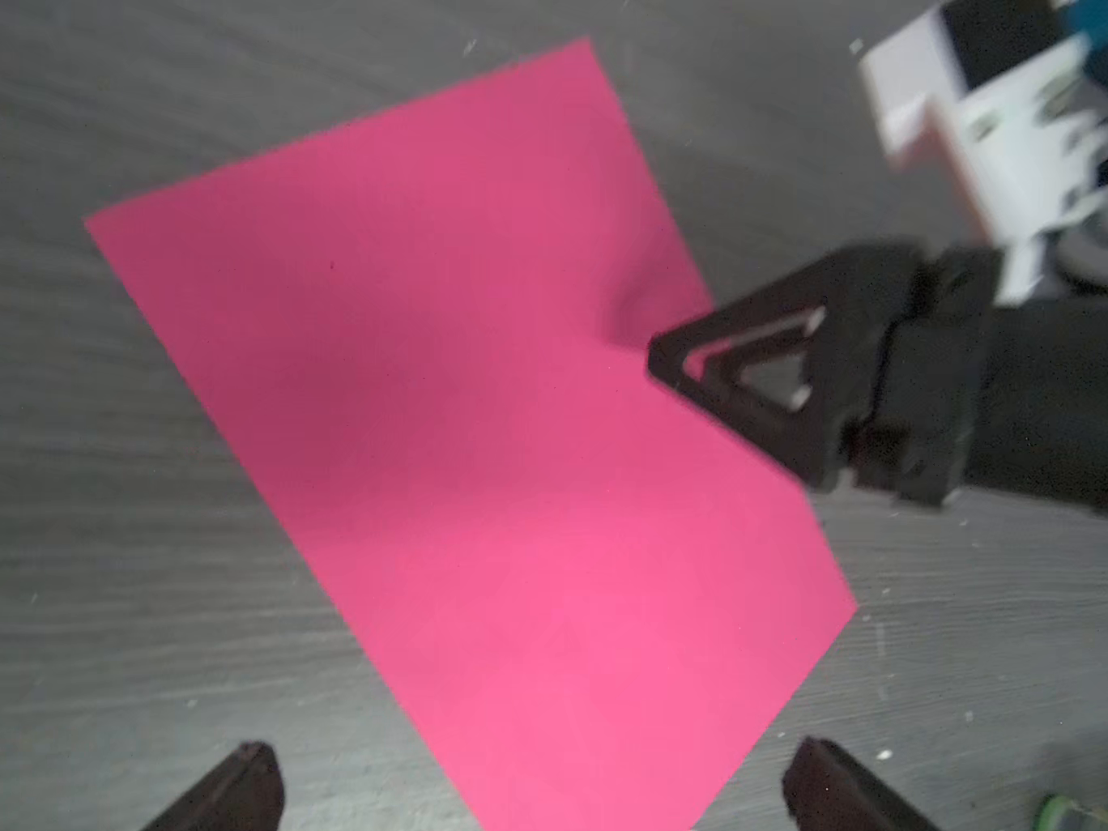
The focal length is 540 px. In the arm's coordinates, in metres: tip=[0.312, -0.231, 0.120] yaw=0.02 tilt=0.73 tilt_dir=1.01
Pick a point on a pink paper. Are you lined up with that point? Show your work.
Pink paper: at (401, 288)
Going straight down, the gripper lands at: (391, 662)
Error right in the image ≈ 0.000 m
Error up in the image ≈ 0.125 m
Image right, in the arm's axes = (cos(yaw), sin(yaw)) = (cos(0.02), sin(0.02)) = (1.000, 0.020)
Image up, in the arm's axes = (-sin(yaw), cos(yaw)) = (-0.020, 1.000)
Move = error right × image right + error up × image up = 0.000 × (1.000, 0.020) + 0.125 × (-0.020, 1.000) = (-0.003, 0.125) m
Target = tip + move = (0.312, -0.231) + (-0.003, 0.125) = (0.309, -0.106) m
Length of the move = √((-0.003)² + 0.125²) = 0.125 m
Lined up (within 0.02 m)? 0.125 ≥ 0.02, so no
